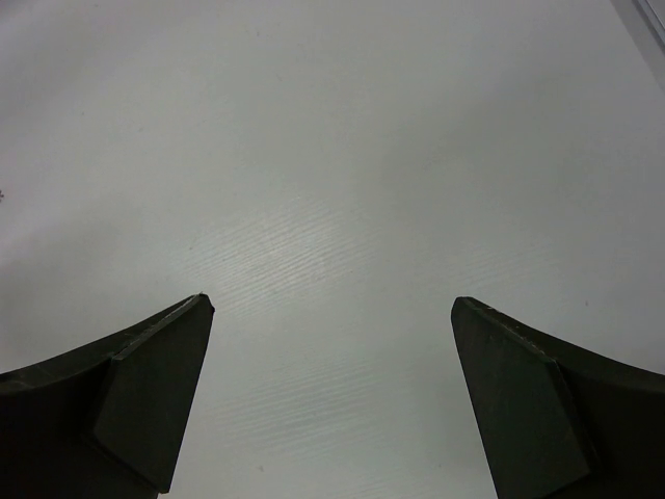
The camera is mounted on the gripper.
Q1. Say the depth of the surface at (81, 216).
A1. I'd say 416 millimetres.

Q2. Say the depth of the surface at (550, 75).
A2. I'd say 301 millimetres.

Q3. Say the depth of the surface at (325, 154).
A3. I'd say 346 millimetres.

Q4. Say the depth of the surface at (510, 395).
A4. I'd say 100 millimetres.

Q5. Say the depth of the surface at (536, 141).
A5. I'd say 297 millimetres.

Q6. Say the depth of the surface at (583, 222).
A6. I'd say 279 millimetres.

